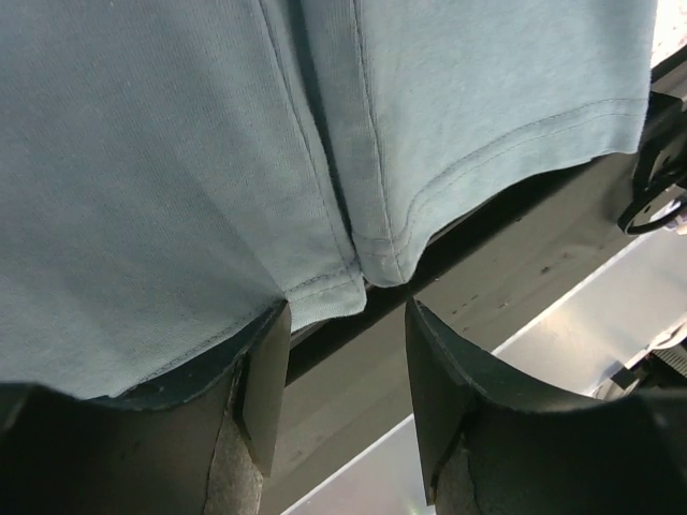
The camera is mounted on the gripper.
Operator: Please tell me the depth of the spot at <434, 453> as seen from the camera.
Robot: Estimated at 10.0 cm.
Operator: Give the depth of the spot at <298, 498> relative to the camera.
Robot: I'd say 26.3 cm.
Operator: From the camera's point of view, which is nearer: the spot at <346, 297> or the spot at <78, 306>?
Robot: The spot at <78, 306> is closest.
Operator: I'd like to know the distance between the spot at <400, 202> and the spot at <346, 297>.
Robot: About 4.2 cm apart.
